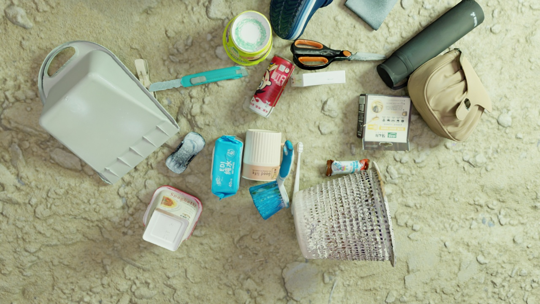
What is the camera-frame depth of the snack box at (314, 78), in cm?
81.0
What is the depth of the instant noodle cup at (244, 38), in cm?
79.9
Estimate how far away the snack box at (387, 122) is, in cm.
89.3
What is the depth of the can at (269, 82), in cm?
85.5
